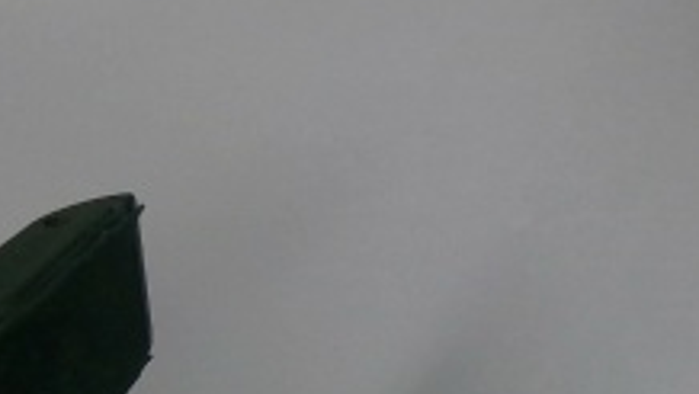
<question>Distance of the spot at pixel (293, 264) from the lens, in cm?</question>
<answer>The spot at pixel (293, 264) sits about 19.6 cm away.</answer>
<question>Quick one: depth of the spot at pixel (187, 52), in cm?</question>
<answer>Close to 26.4 cm.</answer>
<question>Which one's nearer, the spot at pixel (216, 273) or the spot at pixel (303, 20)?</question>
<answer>The spot at pixel (216, 273), by the look of it.</answer>
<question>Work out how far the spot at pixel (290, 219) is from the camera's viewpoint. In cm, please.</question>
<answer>20.7 cm from the camera.</answer>
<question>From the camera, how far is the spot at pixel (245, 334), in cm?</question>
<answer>The spot at pixel (245, 334) sits about 18.2 cm away.</answer>
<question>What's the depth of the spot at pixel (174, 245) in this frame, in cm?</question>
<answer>Its depth is about 20.3 cm.</answer>
